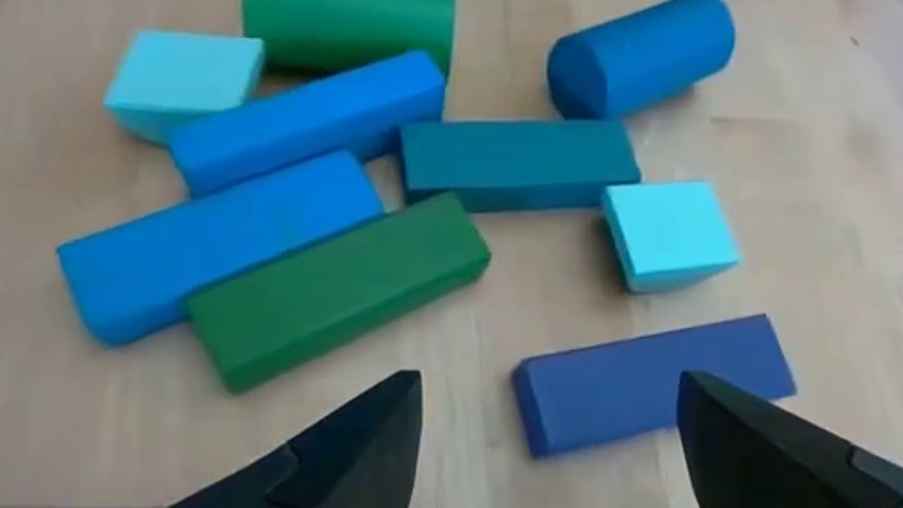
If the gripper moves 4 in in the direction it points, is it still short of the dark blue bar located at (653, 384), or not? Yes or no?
No
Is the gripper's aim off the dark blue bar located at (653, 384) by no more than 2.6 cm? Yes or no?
No
